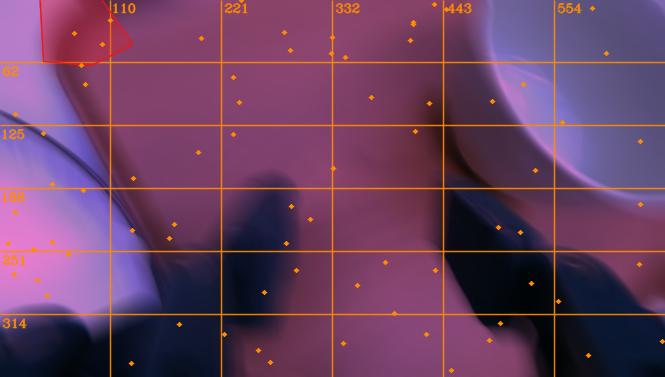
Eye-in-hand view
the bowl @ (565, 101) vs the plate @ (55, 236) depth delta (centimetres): 7
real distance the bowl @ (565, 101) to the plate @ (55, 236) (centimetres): 26
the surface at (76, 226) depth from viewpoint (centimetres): 12
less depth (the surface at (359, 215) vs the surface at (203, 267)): surface at (203, 267)
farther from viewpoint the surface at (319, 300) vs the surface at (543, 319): surface at (319, 300)
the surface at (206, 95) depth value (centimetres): 16
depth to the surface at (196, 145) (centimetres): 15
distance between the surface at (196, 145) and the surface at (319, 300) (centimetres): 9
